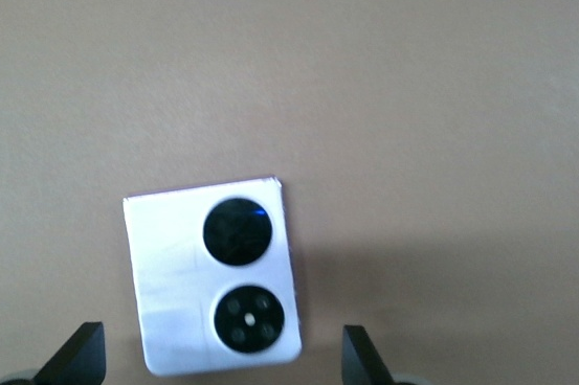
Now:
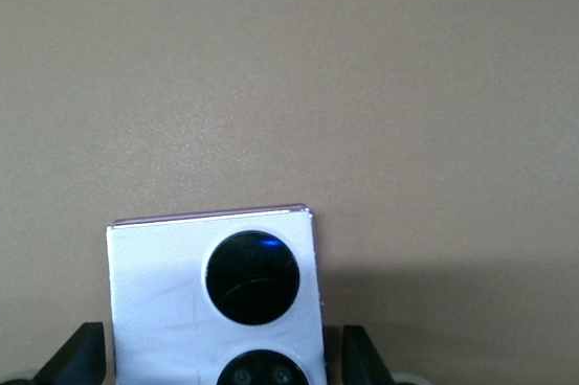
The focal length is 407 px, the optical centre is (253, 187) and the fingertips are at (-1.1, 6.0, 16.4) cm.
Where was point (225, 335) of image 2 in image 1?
[219, 276]
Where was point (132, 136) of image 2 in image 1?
[137, 127]
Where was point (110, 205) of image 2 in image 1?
[123, 183]
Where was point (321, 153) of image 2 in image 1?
[287, 135]
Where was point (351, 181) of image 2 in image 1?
[311, 156]
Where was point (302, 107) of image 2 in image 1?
[271, 99]
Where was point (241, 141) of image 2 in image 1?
[224, 128]
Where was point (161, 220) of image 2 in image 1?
[166, 191]
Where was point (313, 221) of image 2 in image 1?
[282, 188]
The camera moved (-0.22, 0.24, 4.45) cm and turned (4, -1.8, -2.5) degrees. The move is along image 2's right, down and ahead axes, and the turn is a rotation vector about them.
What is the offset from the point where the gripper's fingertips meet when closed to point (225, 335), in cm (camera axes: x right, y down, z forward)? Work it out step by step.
Same point in image 1: (219, 276)
Lens distortion: small
With the camera's turn undone = (219, 276) rotated by (-4, 1.8, 2.5) degrees = (227, 305)
Parallax in y = 305 - 335 = -30 px
Pixels from centre = 305 - 187 = 118 px
Depth = (focal length * move down - pixels from centre * move ahead) / parallax = (407 * 0.24 - 118 * 4.45) / (-30) = (97.68 - 525.1) / (-30) = -427.42 / (-30) = 14.2 cm
Right of the camera = (x - centre x) * depth / focal length = (225 - 253) * 14.2 / 407 = -1.0 cm
Down from the camera = (y - centre y) * depth / focal length = (335 - 187) * 14.2 / 407 = 5.2 cm
Offset = (right, down, depth) - fingertips = (-1.0, 5.2, 14.2) - (-1.1, 6.0, 16.4) = (0.1, -0.8, -2.2) cm
Would the fingertips close on that exact spot? maybe
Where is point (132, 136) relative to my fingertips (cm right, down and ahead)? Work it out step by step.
Same point in image 1: (137, 127)
Lens distortion: small
With the camera's turn undone = (137, 127) rotated by (-4, 1.8, 2.5) degrees = (154, 152)
Parallax in x = 154 - 132 = 22 px
Pixels from centre = 154 - 253 = -99 px
Depth = (focal length * move right - pixels from centre * move ahead) / parallax = (407 * (-0.22) - (-99) * 4.45) / 22 = (-89.54 - (-440.55)) / 22 = 351.01 / 22 = 16.0 cm
Right of the camera = (x - centre x) * depth / focal length = (132 - 253) * 16.0 / 407 = -4.8 cm
Down from the camera = (y - centre y) * depth / focal length = (136 - 187) * 16.0 / 407 = -2.0 cm
Offset = (right, down, depth) - fingertips = (-4.8, -2.0, 16.0) - (-1.1, 6.0, 16.4) = (-3.7, -8.0, -0.4) cm
Would the fingertips close on that exact spot? no
